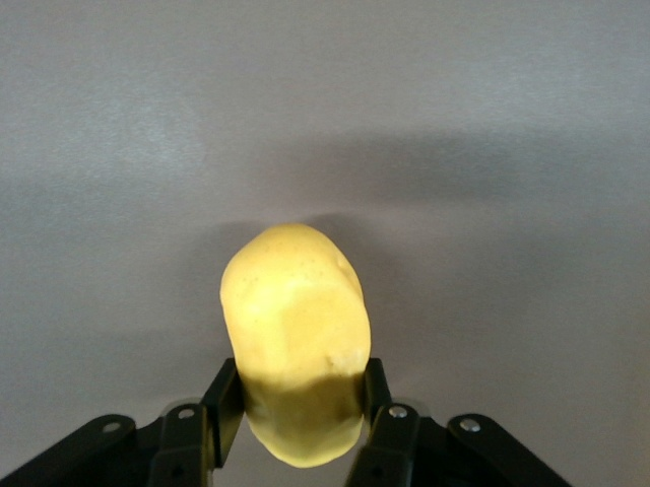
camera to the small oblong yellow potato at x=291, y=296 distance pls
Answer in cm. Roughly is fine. It's about 13 centimeters away.
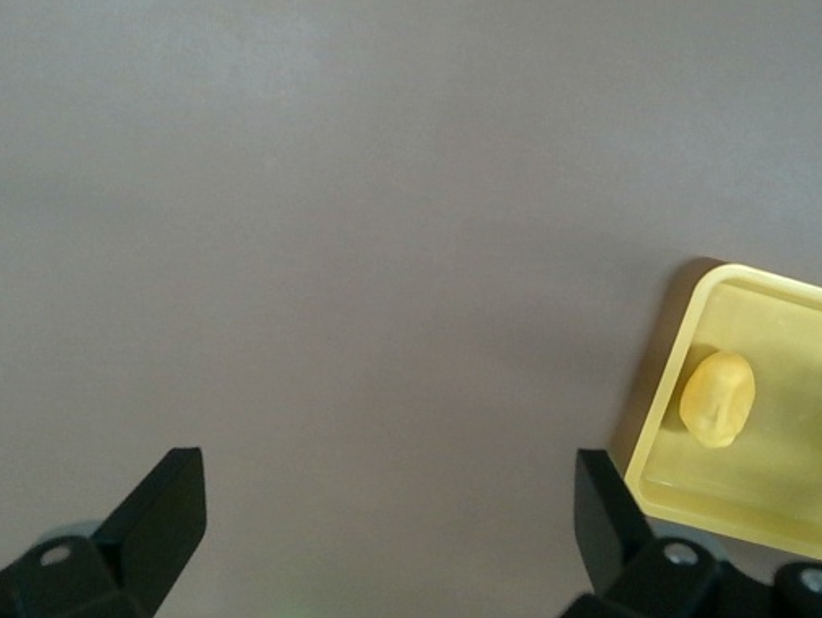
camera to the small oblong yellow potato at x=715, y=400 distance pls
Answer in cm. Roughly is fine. It's about 58 centimeters away.
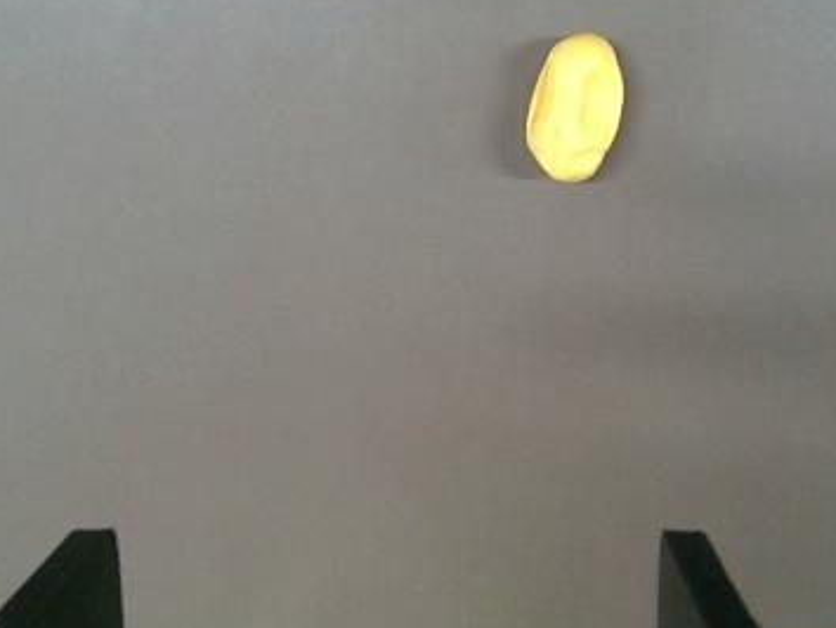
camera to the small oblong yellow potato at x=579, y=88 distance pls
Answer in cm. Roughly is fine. It's about 56 centimeters away.
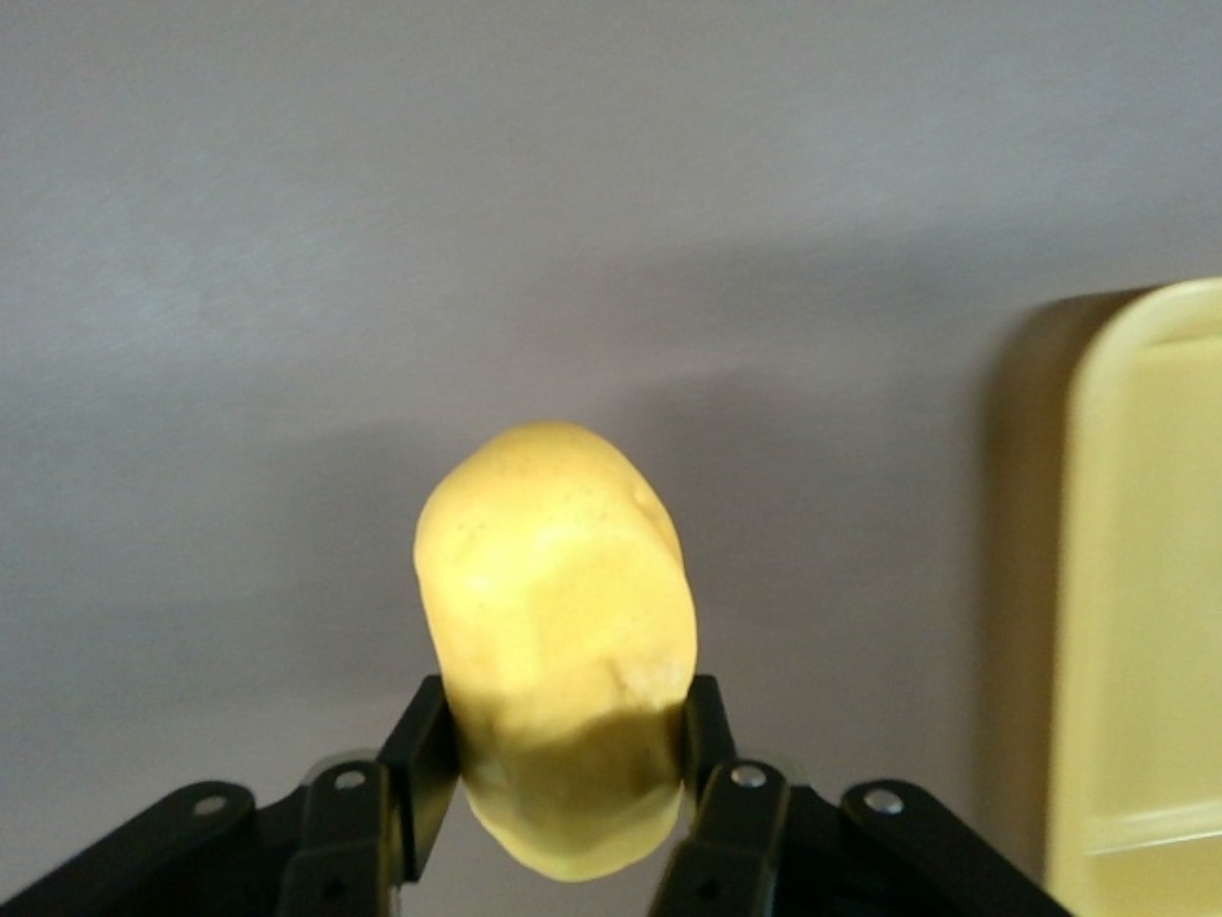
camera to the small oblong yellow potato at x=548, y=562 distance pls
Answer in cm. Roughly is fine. It's about 13 centimeters away.
